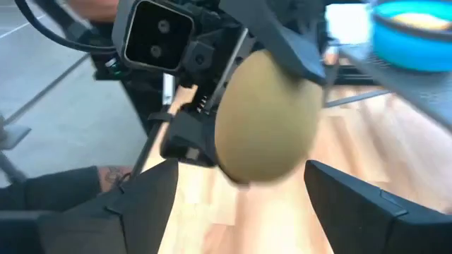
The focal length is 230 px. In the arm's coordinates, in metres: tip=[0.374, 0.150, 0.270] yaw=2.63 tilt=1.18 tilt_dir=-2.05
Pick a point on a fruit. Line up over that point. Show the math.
Fruit: at (268, 116)
Spot straight below the gripper: (246, 176)
Gap right in the image ~ 0.012 m
Gap up in the image ~ 0.016 m
Image right, in the arm's axes = (cos(yaw), sin(yaw)) = (cos(2.63), sin(2.63)) = (-0.872, 0.490)
Image up, in the arm's axes = (-sin(yaw), cos(yaw)) = (-0.490, -0.872)
Move = gap right * image right + gap up * image up = 0.012 * (-0.872, 0.490) + 0.016 * (-0.490, -0.872) = (-0.018, -0.008) m
Goal = tip + move = (0.374, 0.150) + (-0.018, -0.008) = (0.356, 0.142) m
Length of the move = sqrt((-0.018)**2 + (-0.008)**2) = 0.01970 m
Already lined up (within 0.02 m)? 0.01970 < 0.02, so yes
